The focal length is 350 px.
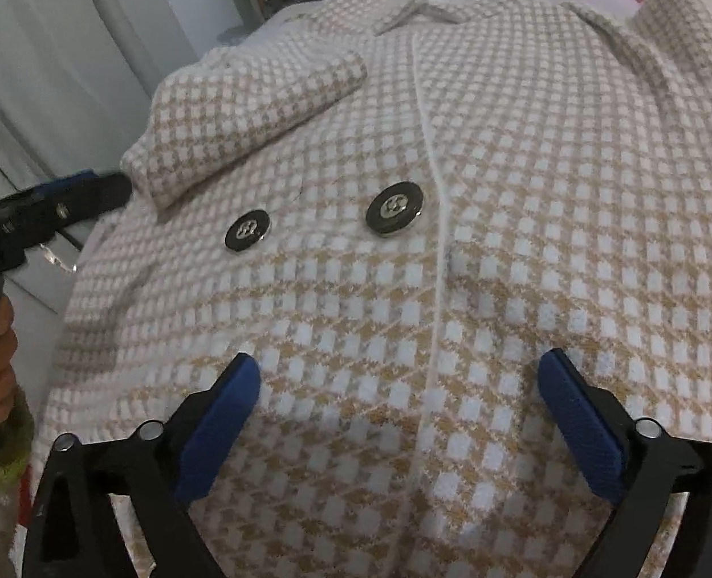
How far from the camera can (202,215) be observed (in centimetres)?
20.5

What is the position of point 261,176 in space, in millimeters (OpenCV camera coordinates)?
(-58, -66, 198)

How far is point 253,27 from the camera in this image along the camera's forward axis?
4.376ft

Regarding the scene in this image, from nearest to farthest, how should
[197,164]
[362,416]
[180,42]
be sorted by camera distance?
[362,416], [197,164], [180,42]

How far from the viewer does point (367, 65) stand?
0.219 m

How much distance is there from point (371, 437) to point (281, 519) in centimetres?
4.0

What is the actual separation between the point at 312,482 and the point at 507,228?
0.362 ft

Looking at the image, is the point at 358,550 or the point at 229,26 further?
the point at 229,26

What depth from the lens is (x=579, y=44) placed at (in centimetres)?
17.0

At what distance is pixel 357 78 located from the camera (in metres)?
0.200

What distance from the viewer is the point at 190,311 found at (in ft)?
0.523

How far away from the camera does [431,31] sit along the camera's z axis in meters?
0.233

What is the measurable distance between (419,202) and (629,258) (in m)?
0.087

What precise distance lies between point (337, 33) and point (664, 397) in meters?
0.375

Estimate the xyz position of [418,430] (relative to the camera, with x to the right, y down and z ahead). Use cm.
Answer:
(1.7, 4.0, 9.1)

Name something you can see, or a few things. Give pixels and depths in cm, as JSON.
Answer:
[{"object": "beige-and-white houndstooth coat", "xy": [534, 206], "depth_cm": 12.1}]

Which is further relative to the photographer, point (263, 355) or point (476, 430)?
point (263, 355)

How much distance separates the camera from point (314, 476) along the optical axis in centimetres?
9.3
